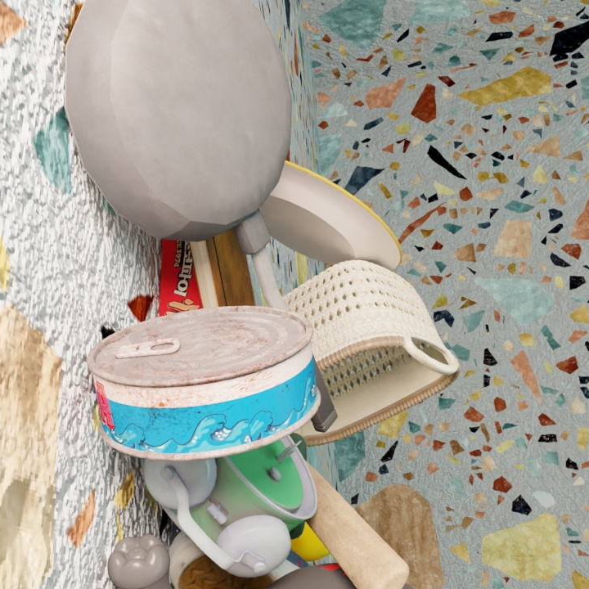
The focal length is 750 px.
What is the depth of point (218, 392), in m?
0.414
